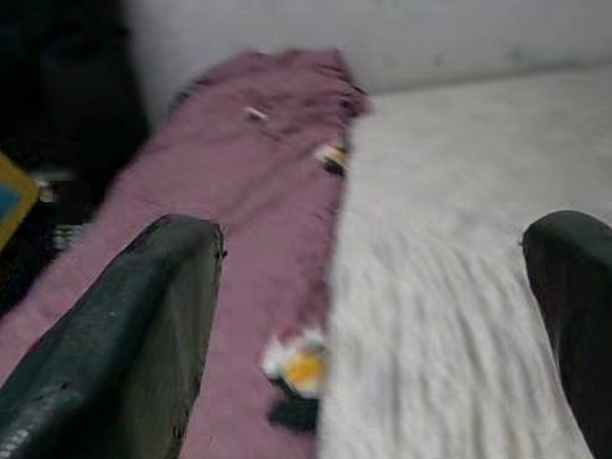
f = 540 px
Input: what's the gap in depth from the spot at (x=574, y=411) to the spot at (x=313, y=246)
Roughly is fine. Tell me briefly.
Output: Estimated 65cm.
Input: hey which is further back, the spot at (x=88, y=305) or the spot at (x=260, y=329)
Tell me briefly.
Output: The spot at (x=260, y=329) is the more distant one.
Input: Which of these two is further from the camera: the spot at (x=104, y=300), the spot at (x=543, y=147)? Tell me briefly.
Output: the spot at (x=543, y=147)
